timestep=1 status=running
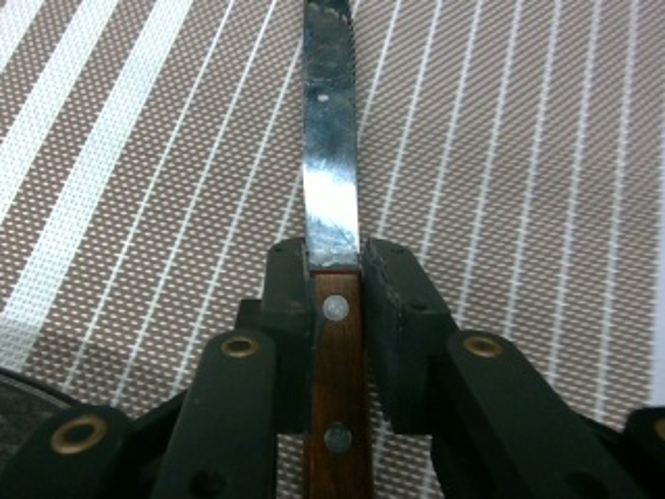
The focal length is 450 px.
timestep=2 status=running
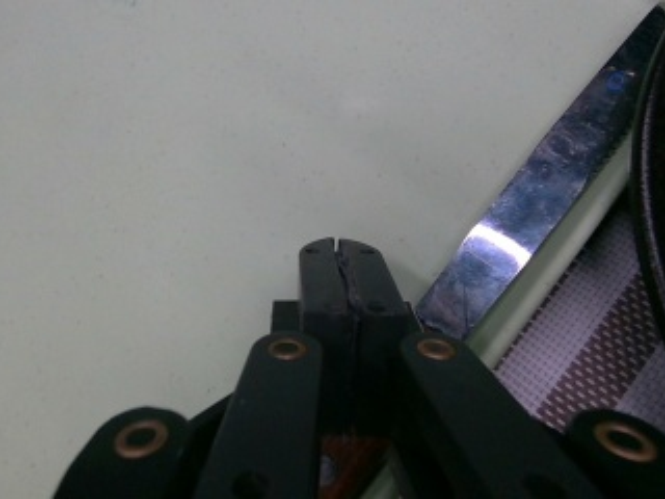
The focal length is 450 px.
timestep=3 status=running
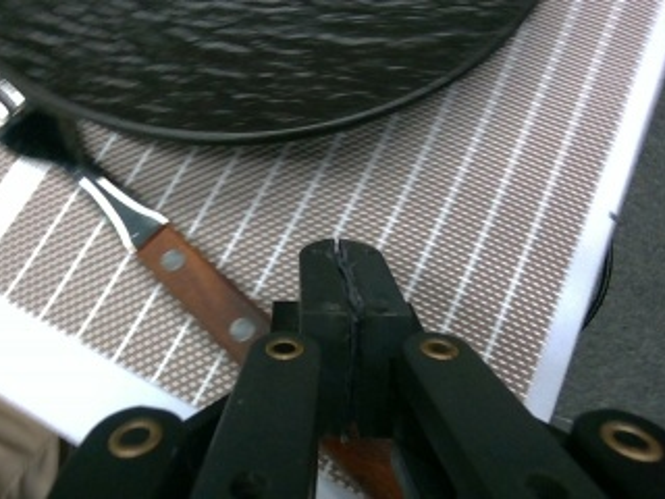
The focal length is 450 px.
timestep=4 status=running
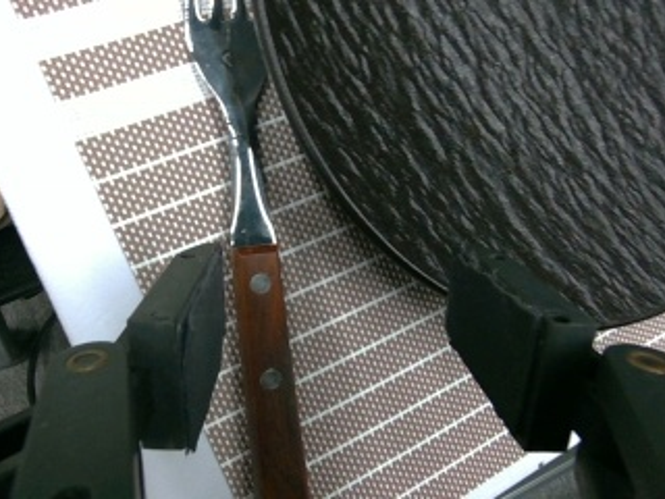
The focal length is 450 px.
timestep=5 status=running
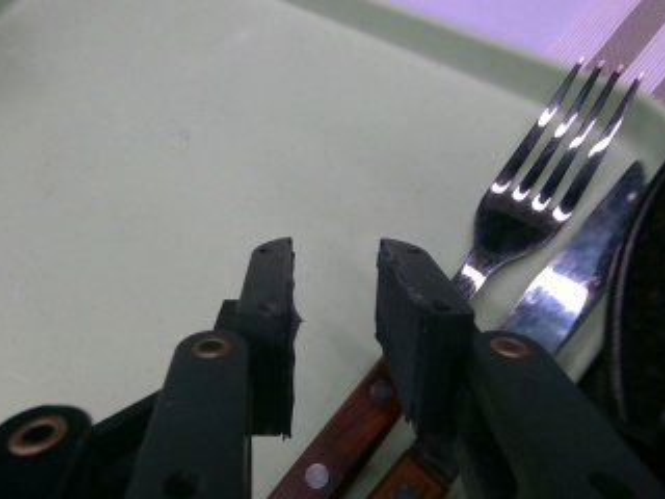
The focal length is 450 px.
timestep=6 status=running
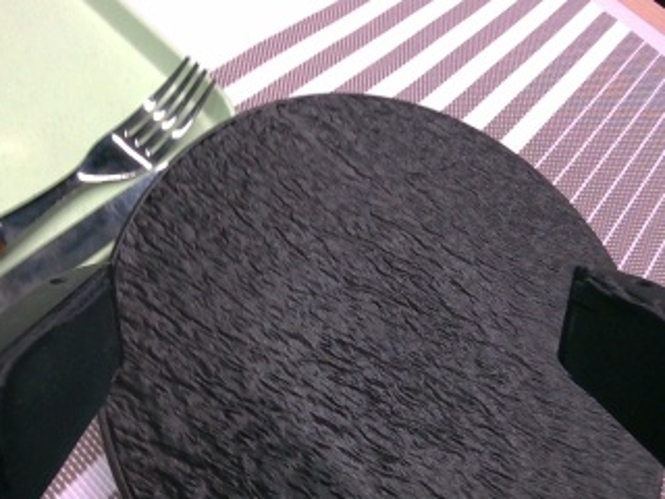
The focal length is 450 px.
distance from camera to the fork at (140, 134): 18.7 cm
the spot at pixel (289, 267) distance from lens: 17.4 cm
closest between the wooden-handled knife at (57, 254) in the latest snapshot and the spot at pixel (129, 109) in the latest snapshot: the wooden-handled knife at (57, 254) in the latest snapshot
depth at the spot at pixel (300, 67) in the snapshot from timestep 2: 14.0 cm
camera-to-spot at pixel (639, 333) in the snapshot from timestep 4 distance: 18.4 cm
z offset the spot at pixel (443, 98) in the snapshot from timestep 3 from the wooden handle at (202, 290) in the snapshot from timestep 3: 3.2 cm
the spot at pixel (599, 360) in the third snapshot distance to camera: 79.2 cm
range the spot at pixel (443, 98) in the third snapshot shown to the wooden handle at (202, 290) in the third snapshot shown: 9.6 cm
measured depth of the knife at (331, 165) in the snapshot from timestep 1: 10.0 cm
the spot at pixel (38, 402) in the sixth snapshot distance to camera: 5.8 cm
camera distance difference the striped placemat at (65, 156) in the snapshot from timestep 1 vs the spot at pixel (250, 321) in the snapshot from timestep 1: 4.1 cm
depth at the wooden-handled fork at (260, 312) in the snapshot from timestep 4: 12.4 cm
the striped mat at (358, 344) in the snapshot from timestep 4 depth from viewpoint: 14.4 cm
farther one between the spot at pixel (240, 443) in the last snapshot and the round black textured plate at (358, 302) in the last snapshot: the round black textured plate at (358, 302) in the last snapshot
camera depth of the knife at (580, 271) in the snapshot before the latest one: 12.8 cm
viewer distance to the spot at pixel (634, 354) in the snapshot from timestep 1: 12.3 cm
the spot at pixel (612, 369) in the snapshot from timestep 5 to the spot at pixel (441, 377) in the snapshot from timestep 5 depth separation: 2.7 cm
